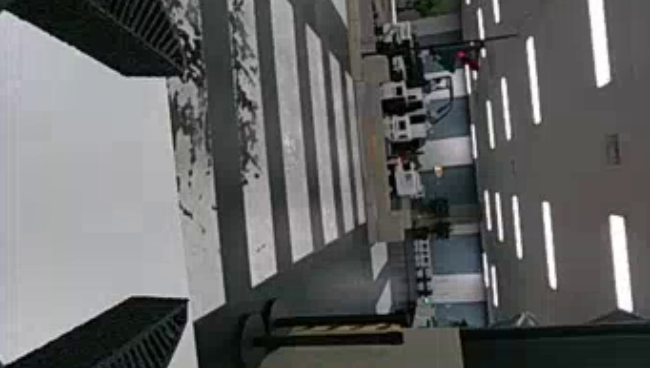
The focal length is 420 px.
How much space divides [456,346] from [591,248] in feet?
8.774

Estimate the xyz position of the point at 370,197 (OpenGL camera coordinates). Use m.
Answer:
(0.745, -0.217, -6.709)

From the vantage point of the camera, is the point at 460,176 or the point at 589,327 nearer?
the point at 589,327

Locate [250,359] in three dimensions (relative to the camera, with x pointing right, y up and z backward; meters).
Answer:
(-0.418, -0.989, -2.340)

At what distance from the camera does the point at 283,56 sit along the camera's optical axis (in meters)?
3.423

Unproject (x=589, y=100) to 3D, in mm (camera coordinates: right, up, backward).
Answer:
(2648, 840, -4019)

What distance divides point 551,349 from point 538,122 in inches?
209.84

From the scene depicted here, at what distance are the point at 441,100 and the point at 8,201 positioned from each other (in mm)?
13881

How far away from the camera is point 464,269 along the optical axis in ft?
44.802

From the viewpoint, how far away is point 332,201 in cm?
453.8

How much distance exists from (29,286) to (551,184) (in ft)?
20.214

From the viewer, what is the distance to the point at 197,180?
6.710ft

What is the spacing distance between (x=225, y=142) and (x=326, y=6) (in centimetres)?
348.6

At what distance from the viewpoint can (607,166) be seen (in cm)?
372.5

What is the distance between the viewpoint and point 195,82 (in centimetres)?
210.9

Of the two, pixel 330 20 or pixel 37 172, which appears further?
pixel 330 20

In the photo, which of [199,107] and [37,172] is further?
[199,107]

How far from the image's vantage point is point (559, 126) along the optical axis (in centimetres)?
503.8

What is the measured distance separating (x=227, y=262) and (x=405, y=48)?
7.153 meters

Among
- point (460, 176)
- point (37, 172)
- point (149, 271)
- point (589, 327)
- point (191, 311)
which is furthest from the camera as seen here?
point (460, 176)

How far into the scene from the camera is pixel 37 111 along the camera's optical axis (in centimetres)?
42.5

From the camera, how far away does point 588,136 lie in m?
4.127

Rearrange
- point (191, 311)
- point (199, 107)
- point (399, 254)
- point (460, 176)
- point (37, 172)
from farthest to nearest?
point (460, 176) > point (399, 254) > point (199, 107) > point (191, 311) > point (37, 172)
